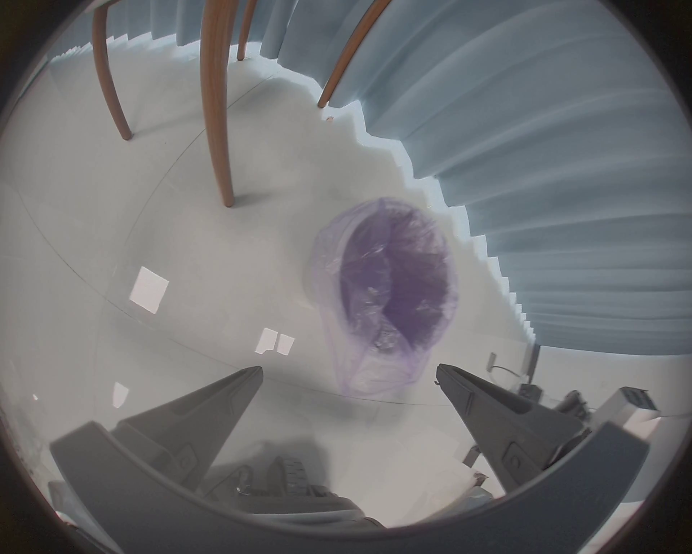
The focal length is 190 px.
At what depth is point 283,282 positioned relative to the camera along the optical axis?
413mm

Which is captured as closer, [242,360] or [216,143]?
[216,143]

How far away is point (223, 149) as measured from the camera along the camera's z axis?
0.197 meters

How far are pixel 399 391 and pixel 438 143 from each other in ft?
2.629

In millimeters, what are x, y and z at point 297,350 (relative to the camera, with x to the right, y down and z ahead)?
(-116, 174, 421)

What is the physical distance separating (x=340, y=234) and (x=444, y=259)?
19.7 centimetres

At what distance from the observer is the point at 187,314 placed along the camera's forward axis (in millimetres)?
318

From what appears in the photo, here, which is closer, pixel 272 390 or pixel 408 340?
pixel 408 340

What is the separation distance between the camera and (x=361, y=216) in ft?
0.748

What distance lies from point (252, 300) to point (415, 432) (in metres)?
0.805

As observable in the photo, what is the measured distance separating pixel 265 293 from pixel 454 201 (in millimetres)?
679

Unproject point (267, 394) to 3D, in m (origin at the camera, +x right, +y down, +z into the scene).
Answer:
(-0.190, 0.282, 0.385)

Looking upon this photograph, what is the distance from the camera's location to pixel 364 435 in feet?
1.652

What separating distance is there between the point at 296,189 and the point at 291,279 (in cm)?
22.4

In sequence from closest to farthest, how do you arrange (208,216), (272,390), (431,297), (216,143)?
(216,143) < (431,297) < (208,216) < (272,390)

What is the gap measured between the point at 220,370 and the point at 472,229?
3.211 feet

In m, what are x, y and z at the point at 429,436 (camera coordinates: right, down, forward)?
(0.385, 0.737, 0.651)

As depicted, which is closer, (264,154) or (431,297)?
(431,297)

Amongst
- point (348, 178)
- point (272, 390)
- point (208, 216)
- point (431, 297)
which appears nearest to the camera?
point (431, 297)

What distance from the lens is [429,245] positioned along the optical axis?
11.80 inches

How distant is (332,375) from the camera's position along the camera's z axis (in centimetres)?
45.9

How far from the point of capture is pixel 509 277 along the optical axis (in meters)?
0.883

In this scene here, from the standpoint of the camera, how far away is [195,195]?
1.066 ft
